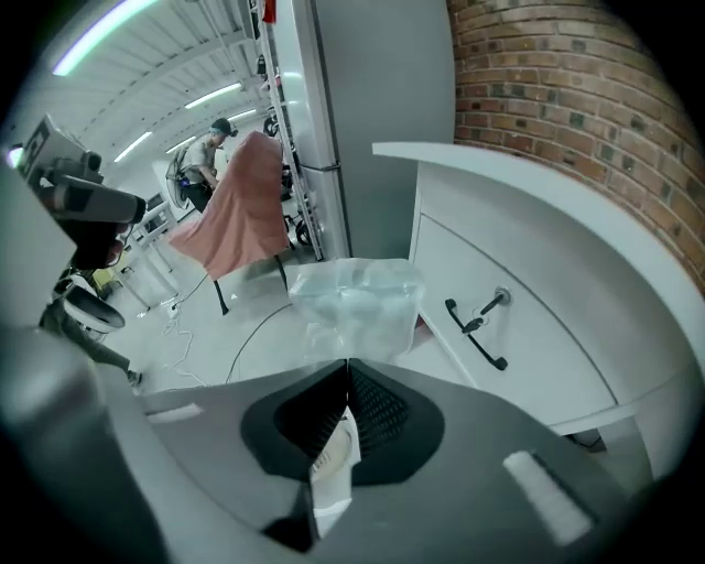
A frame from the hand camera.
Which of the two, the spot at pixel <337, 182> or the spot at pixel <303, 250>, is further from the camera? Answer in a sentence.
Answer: The spot at pixel <303, 250> is the farther one.
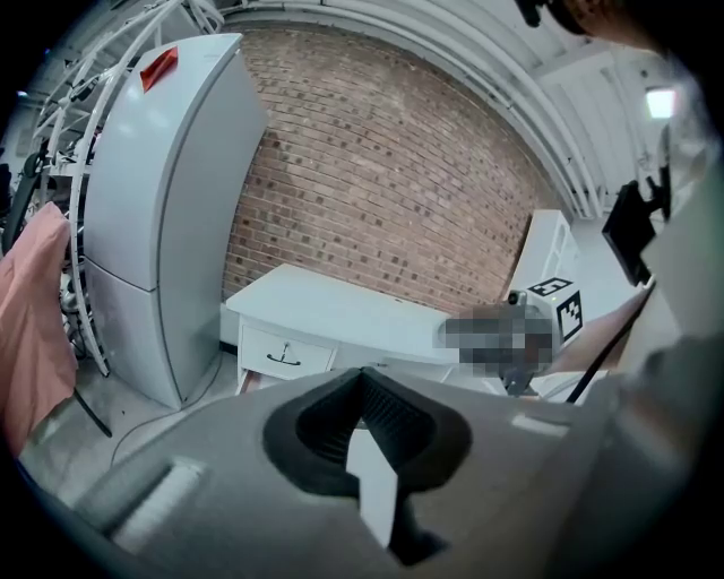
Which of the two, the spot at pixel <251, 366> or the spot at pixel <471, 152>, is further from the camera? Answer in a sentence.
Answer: The spot at pixel <471, 152> is the farther one.
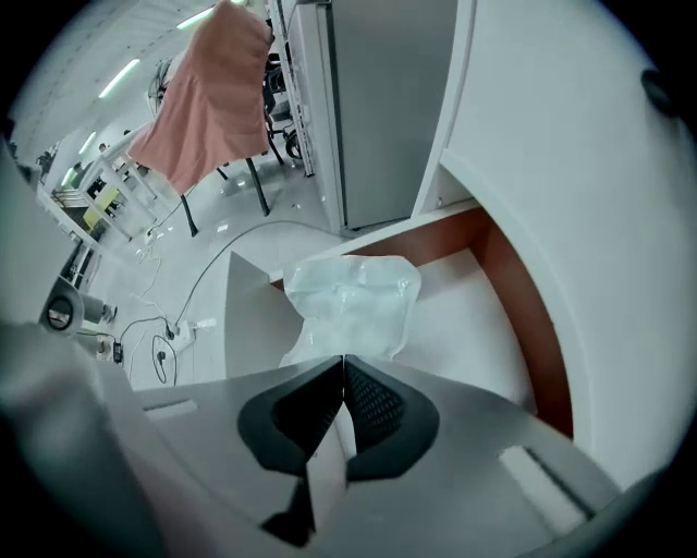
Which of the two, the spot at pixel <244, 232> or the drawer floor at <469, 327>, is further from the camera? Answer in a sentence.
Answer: The spot at pixel <244, 232> is the farther one.
